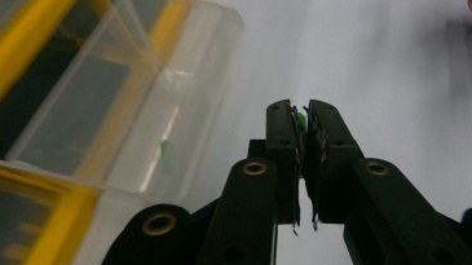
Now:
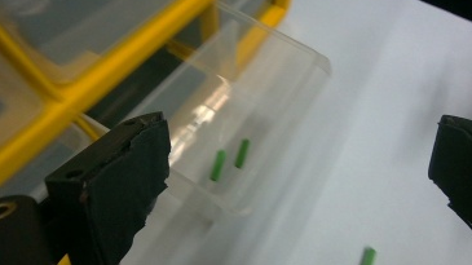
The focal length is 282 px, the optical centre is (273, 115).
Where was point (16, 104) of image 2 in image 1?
out of view
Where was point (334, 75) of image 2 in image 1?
[270, 27]
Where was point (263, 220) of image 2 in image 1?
hidden
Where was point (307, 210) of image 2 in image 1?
hidden
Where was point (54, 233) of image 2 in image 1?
on the gripper
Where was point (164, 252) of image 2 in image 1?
hidden
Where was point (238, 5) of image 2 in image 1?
out of view
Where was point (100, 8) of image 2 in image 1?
out of view
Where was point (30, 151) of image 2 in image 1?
out of view
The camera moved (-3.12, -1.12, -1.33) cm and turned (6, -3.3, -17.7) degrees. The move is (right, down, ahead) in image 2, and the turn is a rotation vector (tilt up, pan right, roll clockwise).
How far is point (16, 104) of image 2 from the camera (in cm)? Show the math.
In image 1: out of view, so can't triangulate
Depth: about 11.4 cm
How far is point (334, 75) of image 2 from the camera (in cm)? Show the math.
In image 1: (270, 27)
Lens distortion: small
Without the rotation = (270, 27) rotated by (-6, 3.3, 17.7) degrees = (308, 63)
Disparity in x = 308 - 334 = -26 px
Pixels from centre = 308 - 273 = 35 px
Depth = (focal length * move right - pixels from centre * move ahead) / disparity = (282 * (-3.12) - 35 * (-1.33)) / (-26) = (-879.84 - (-46.55)) / (-26) = -833.29 / (-26) = 32.0 cm
